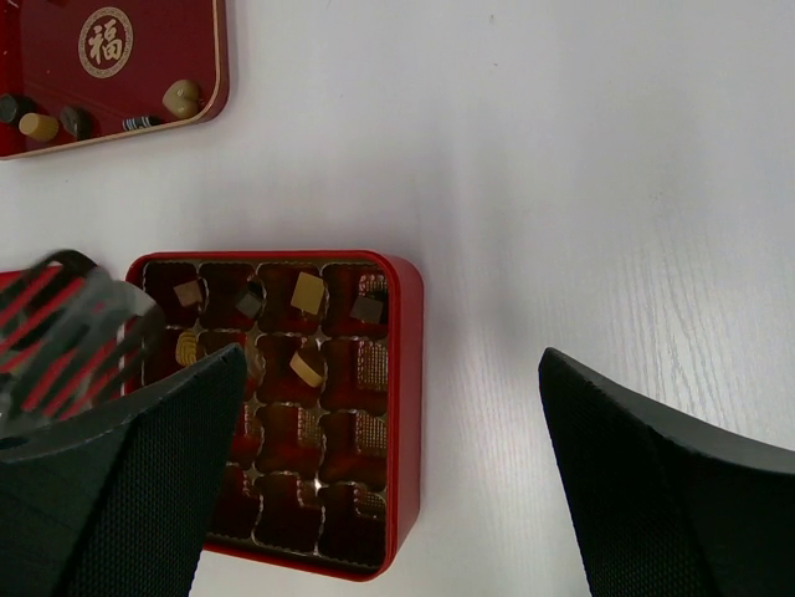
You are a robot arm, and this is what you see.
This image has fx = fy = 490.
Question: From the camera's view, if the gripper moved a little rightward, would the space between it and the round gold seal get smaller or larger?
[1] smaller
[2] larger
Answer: [2]

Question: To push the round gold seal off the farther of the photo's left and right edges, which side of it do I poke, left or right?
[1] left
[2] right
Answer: [1]

